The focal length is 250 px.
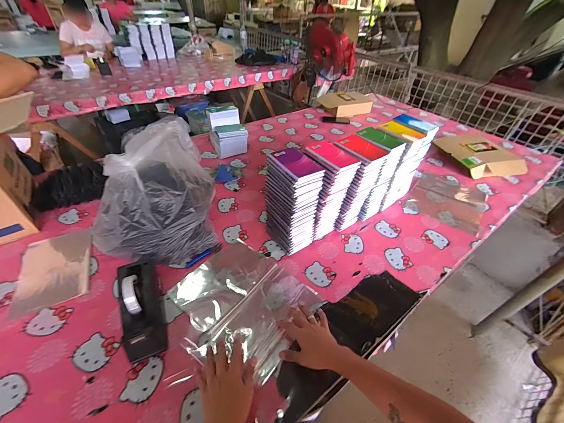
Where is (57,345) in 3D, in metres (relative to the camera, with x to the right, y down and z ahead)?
(-0.508, 0.302, 0.564)

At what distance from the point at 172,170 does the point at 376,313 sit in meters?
0.692

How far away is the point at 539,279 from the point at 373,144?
1.260m

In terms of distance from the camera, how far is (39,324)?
1.966ft

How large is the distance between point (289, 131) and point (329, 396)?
1.276 metres

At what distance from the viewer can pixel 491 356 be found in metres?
1.505

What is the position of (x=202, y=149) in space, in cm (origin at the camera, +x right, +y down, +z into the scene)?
(-42.1, -33.2, 132.2)

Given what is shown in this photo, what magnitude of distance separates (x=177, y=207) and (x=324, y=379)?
0.557m

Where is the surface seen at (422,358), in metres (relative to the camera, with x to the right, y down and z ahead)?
(0.834, 0.871, 1.477)

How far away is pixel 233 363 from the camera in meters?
0.505

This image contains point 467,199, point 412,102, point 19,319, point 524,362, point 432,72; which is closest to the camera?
point 19,319

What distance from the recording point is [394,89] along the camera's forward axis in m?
2.007

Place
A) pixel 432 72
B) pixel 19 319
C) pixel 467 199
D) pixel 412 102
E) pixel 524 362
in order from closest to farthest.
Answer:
pixel 19 319, pixel 467 199, pixel 524 362, pixel 432 72, pixel 412 102

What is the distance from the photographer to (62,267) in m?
0.733

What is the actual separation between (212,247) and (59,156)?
2.108 m

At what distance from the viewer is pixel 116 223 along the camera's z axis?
2.101 feet

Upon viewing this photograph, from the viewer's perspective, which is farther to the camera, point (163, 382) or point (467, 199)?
point (467, 199)

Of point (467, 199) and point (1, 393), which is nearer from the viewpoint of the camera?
point (1, 393)

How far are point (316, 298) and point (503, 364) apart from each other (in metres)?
1.660

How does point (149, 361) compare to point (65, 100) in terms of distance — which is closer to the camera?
point (149, 361)

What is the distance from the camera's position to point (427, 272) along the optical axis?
76.4cm

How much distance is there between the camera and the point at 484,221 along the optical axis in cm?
95.4

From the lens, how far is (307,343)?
526mm
